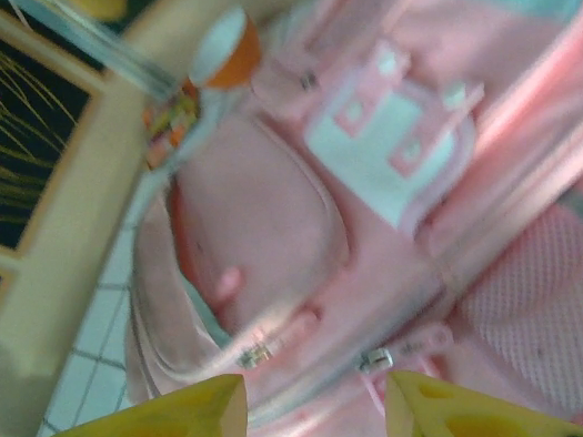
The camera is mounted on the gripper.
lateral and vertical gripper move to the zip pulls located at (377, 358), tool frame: right 3.3 cm, then down 7.5 cm
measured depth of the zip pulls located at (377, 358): 21.1 cm
